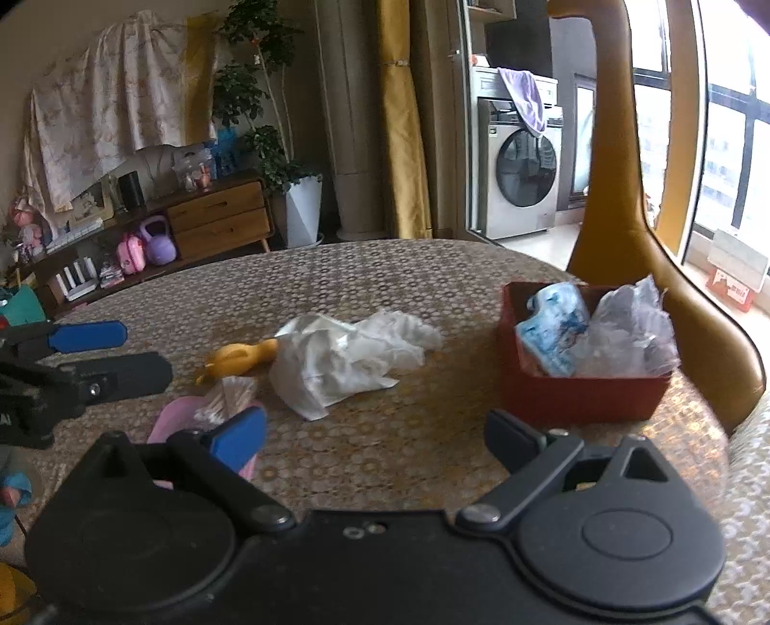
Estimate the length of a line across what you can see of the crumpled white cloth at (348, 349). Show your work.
Actual size: about 20.4 cm
Endpoints: (272, 384), (420, 318)
Size in the image = sqrt((420 - 272)^2 + (384 - 318)^2) = 162 px
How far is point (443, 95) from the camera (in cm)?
137.2
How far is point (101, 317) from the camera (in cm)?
60.0
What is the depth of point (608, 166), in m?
0.647
